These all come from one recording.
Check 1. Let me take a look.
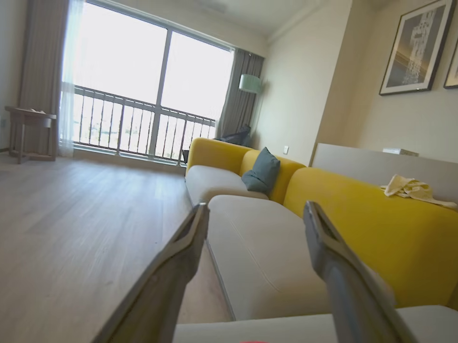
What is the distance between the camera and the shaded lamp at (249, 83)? Its depth is about 10.8 ft.
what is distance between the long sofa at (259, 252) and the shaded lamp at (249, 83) Estimated: 9.3 ft.
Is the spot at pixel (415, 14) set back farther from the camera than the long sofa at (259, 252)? Yes
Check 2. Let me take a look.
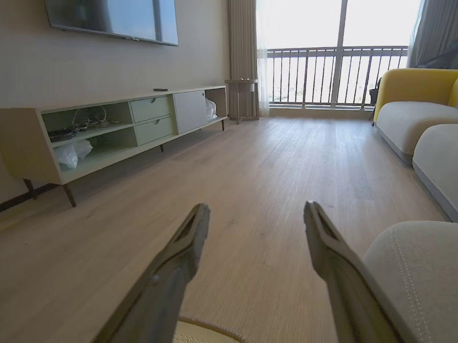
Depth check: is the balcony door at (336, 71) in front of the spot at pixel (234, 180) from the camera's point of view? No
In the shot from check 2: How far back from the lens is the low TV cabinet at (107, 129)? 4.5 ft.
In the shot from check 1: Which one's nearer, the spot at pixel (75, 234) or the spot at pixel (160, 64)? The spot at pixel (75, 234), I think.
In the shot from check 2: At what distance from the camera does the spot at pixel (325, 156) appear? Roughly 5.8 ft from the viewpoint.
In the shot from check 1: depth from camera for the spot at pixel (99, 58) Around 10.4 ft.
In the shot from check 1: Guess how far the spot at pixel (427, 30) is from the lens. The camera is 4.6 ft from the spot at pixel (427, 30).
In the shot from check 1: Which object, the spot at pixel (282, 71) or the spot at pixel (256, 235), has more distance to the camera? It's the spot at pixel (282, 71).
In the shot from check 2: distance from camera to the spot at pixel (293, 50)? Maybe 10.6 ft.
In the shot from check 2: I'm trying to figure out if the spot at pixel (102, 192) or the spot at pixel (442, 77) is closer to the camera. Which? The spot at pixel (102, 192) is in front.
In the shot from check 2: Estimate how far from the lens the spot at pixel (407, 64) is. It's about 8.8 ft away.
